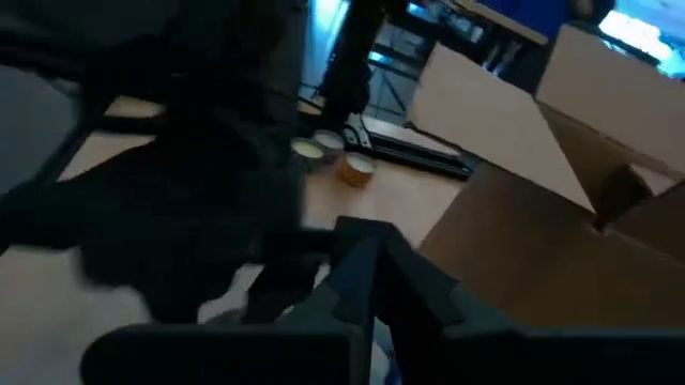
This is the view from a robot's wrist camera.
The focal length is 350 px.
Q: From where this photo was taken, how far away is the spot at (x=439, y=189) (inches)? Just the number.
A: 30.9
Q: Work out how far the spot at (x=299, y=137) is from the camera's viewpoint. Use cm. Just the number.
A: 66.4
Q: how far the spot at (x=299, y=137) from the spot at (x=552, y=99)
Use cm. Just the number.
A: 42.1
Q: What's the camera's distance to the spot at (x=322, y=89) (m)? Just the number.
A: 0.616
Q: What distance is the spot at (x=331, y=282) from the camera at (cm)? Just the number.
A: 7.4
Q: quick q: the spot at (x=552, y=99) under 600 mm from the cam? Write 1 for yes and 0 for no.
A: 1
